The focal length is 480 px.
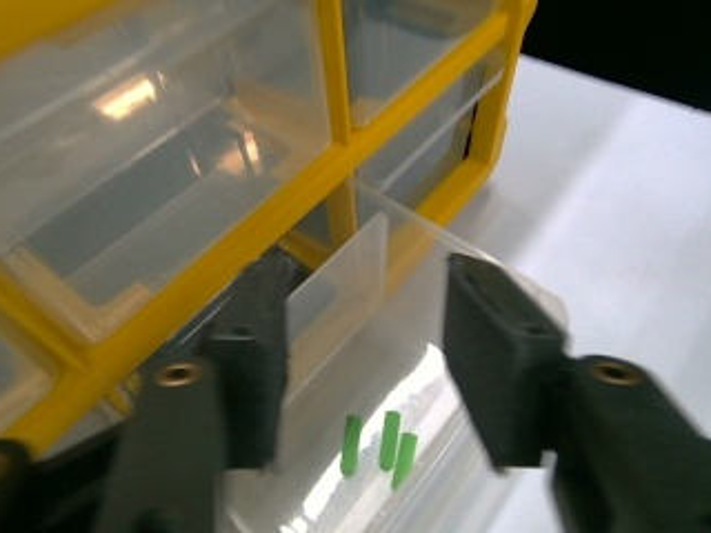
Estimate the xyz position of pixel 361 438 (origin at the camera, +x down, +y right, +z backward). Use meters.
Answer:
(0.086, 0.002, -0.240)

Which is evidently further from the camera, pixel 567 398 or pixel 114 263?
pixel 114 263

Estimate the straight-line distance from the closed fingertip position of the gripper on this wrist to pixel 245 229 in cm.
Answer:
7.0

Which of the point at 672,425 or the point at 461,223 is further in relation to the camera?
the point at 461,223

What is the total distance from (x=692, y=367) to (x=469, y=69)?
18.7cm

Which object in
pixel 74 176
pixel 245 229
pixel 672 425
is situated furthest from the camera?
pixel 245 229

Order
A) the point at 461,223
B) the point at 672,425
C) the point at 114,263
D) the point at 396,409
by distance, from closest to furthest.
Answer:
the point at 672,425, the point at 114,263, the point at 396,409, the point at 461,223

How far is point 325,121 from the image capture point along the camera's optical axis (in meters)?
0.179

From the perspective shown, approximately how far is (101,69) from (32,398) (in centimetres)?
9.3

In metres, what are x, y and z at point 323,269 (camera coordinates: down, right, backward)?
(0.001, -0.013, -0.184)

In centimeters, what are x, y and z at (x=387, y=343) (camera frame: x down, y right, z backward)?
(4.3, 1.7, -27.0)

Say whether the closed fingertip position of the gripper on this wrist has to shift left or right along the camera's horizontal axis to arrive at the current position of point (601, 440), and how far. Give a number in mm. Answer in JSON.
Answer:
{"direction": "right", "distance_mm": 30}

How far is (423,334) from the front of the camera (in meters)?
0.272

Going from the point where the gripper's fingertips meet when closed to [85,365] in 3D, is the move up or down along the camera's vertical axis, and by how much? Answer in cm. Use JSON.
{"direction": "down", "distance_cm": 2.2}

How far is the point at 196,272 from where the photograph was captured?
157 mm

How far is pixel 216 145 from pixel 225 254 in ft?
0.124

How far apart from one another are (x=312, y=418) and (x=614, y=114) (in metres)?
0.314

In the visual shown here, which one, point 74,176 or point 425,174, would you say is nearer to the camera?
point 74,176

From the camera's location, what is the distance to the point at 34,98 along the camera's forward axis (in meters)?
0.087

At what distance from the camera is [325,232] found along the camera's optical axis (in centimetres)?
25.5

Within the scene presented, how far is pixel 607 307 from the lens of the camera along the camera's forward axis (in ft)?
0.914

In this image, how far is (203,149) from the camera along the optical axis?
0.459 ft

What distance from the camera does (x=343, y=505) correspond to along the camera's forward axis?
0.730ft

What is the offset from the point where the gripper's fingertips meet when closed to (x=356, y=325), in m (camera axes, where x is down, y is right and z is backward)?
(0.026, -0.001, -0.162)

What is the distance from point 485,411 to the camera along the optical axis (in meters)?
0.087

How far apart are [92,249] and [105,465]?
79mm

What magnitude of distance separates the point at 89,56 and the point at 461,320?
91 millimetres
